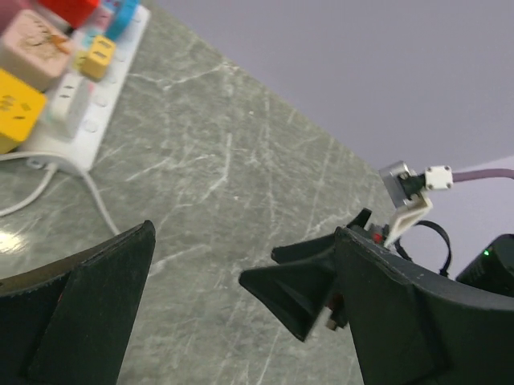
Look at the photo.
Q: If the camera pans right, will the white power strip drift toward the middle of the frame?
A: no
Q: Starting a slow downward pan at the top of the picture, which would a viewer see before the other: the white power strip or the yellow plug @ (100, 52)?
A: the yellow plug
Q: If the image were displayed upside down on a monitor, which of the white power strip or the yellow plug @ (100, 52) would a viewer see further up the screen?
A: the white power strip
